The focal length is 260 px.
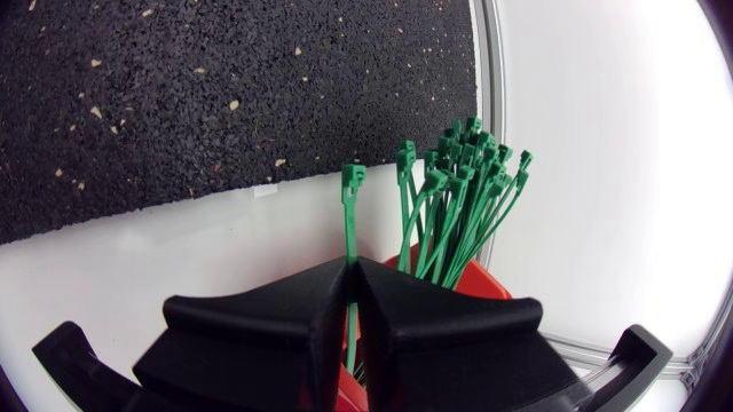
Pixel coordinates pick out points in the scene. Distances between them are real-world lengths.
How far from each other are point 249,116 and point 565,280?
1.849 ft

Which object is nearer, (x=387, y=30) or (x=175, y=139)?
(x=175, y=139)

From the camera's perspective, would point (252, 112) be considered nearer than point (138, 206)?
No

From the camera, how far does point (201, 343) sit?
35 mm

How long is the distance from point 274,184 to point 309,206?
0.098 ft

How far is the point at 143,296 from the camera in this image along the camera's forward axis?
89 millimetres

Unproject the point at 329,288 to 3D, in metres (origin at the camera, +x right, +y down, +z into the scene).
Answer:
(-0.007, 0.024, 0.062)

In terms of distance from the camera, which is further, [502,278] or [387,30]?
[502,278]

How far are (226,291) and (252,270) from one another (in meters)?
0.020

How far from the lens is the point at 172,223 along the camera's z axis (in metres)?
0.100

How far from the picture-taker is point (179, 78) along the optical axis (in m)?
0.082

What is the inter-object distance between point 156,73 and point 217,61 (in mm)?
29

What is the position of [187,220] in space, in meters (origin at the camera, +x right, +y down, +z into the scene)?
(-0.081, 0.013, 0.106)

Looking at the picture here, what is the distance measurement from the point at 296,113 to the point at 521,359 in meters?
0.135

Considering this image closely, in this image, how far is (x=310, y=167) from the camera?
0.144 metres

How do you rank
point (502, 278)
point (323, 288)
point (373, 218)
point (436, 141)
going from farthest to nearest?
point (502, 278), point (436, 141), point (373, 218), point (323, 288)

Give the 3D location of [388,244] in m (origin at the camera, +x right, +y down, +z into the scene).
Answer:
(0.030, 0.047, 0.235)

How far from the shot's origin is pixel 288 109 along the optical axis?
0.126m

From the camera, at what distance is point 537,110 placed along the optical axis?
36.7cm

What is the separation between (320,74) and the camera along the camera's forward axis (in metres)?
0.136

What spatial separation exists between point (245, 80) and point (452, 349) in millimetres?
125

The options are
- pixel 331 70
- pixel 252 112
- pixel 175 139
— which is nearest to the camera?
pixel 175 139

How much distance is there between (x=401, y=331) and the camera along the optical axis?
37mm
